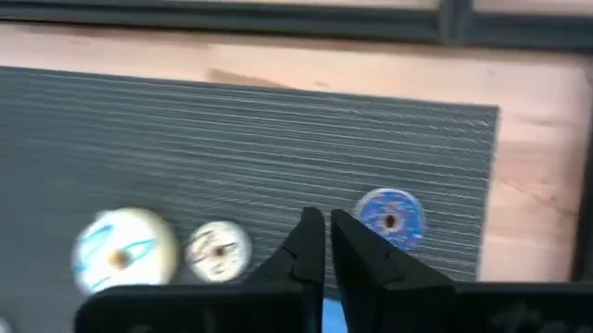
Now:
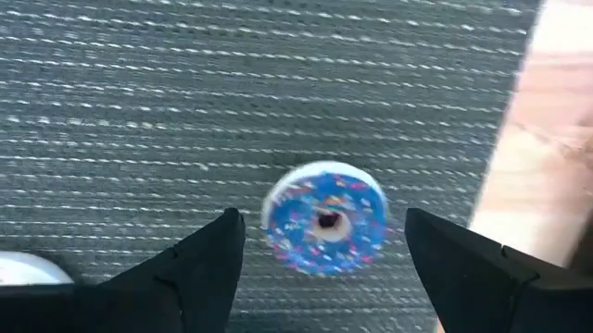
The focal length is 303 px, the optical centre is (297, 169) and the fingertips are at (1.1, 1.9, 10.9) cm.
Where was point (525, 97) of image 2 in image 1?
[502, 165]
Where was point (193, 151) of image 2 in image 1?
[319, 180]
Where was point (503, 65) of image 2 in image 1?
[484, 147]
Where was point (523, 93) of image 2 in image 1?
[500, 163]
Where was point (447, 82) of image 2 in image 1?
[453, 155]
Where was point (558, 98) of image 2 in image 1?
[524, 167]
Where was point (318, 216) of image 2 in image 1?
[382, 216]
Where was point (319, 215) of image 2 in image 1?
[382, 216]
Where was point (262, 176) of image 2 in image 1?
[353, 195]
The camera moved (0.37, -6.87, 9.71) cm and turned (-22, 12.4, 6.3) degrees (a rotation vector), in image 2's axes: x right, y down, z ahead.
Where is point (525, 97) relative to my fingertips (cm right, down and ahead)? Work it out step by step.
In image 1: (502, 165)
Lens distortion: small
Without the rotation = (502, 165) rotated by (22, -12.4, -6.3) degrees = (423, 30)
Parallax in x = 423 - 525 = -102 px
Pixels from centre = 423 - 297 = 126 px
Depth = (focal length * move right - pixels from centre * move ahead) / parallax = (303 * 0.37 - 126 * 9.71) / (-102) = (112.11 - 1223.46) / (-102) = -1111.35 / (-102) = 10.9 cm
Right of the camera = (x - centre x) * depth / focal length = (525 - 297) * 10.9 / 303 = 8.2 cm
Down from the camera = (y - centre y) * depth / focal length = (97 - 169) * 10.9 / 303 = -2.6 cm
From the fingertips = (right, down, depth) - fingertips = (8.2, -2.6, 10.9) - (1.1, 1.9, 10.9) = (7.1, -4.5, 0.0) cm
Is that point where the fingertips would close? no
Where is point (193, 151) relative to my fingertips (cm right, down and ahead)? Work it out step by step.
In image 1: (319, 180)
Lens distortion: small
Without the rotation = (319, 180) rotated by (22, -12.4, -6.3) degrees = (246, 60)
Parallax in y = 60 - 151 = -91 px
Pixels from centre = 60 - 169 = -109 px
Depth = (focal length * move down - pixels from centre * move ahead) / parallax = (303 * (-6.87) - (-109) * 9.71) / (-91) = (-2081.61 - (-1058.39)) / (-91) = -1023.22 / (-91) = 11.2 cm
Right of the camera = (x - centre x) * depth / focal length = (193 - 297) * 11.2 / 303 = -3.8 cm
Down from the camera = (y - centre y) * depth / focal length = (151 - 169) * 11.2 / 303 = -0.7 cm
From the fingertips = (right, down, depth) - fingertips = (-3.8, -0.7, 11.2) - (1.1, 1.9, 10.9) = (-4.9, -2.6, 0.3) cm
Is that point where the fingertips would close? no
